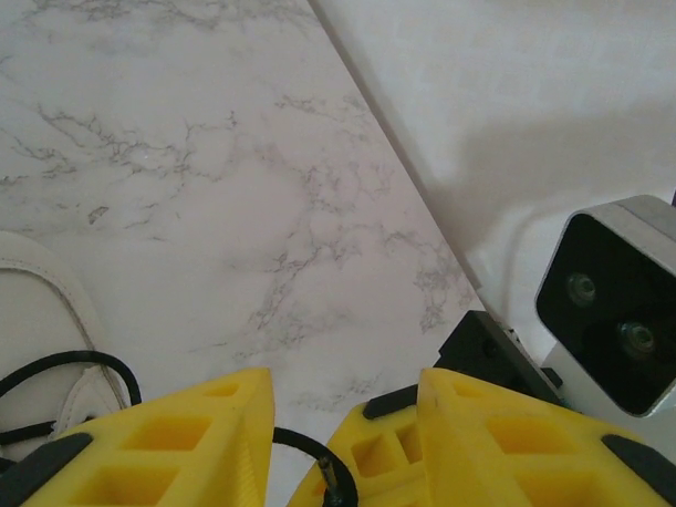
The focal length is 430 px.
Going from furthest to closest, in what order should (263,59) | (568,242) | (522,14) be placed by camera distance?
1. (522,14)
2. (263,59)
3. (568,242)

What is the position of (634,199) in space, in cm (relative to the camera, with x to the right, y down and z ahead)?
(7.5, -1.4, 10.8)

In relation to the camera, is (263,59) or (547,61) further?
(547,61)

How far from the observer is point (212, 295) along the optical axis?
262 mm

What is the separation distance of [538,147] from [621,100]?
0.099 meters

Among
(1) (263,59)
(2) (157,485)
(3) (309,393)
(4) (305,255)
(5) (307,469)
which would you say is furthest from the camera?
(1) (263,59)

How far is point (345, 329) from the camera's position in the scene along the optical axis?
0.346m

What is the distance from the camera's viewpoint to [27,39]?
237 mm

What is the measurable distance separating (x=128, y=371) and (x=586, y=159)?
0.554 meters

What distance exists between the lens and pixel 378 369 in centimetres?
35.8

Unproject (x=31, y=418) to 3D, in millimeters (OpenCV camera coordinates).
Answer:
(-91, 49, 128)

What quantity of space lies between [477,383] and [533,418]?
0.013m

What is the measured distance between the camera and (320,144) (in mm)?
434

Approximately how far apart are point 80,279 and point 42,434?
9.7 cm

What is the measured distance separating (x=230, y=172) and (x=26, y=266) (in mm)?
182

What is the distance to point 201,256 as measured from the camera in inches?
10.57

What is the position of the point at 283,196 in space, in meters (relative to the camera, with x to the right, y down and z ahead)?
(-0.044, -0.047, 0.355)

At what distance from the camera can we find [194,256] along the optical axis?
0.865 ft

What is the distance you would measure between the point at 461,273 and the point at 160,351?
1.447 feet

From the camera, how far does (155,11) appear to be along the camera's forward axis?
0.326 meters

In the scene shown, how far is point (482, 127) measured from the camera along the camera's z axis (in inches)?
22.47

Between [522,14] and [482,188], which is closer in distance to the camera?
[522,14]

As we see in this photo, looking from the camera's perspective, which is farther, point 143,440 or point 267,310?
point 267,310
